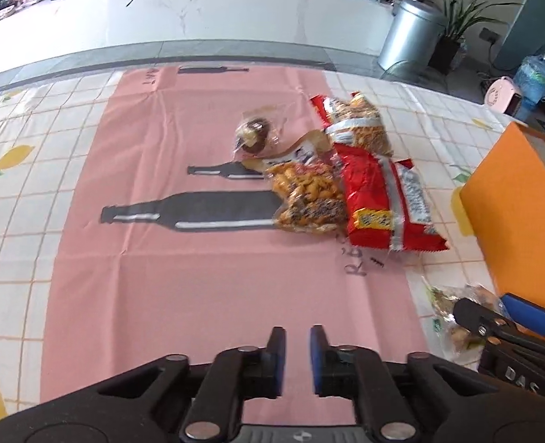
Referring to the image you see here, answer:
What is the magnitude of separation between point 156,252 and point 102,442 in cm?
21.1

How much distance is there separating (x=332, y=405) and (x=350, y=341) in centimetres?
5.1

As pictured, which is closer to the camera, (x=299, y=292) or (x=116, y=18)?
(x=299, y=292)

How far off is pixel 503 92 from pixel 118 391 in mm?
1950

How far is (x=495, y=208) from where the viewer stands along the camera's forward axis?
28.2 cm

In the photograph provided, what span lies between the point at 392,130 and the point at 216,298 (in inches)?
12.24

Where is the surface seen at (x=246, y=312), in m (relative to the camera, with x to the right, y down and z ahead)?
(-0.019, 0.064, 0.231)

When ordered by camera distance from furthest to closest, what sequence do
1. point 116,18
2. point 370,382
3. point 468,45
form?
point 468,45, point 116,18, point 370,382

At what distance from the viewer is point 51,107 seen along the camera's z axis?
1.164ft

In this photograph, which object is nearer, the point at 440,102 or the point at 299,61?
the point at 440,102

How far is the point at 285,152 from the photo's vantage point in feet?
1.076

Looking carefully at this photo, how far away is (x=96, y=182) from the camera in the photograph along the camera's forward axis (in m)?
0.287

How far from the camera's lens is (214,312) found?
8.96 inches

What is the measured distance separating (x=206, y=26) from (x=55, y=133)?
1.342 meters

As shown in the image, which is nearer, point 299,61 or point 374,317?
point 374,317

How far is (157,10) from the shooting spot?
1.250m

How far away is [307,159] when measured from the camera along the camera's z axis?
312 mm

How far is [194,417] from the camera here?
6.2 centimetres

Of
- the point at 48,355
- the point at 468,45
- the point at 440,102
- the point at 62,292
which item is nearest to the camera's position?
the point at 48,355

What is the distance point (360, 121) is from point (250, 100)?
0.147 metres

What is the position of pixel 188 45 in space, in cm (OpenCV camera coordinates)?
(-40.7, -83.8, 138.2)

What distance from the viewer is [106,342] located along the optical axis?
201 millimetres

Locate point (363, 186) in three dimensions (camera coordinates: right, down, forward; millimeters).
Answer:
(74, -29, 266)
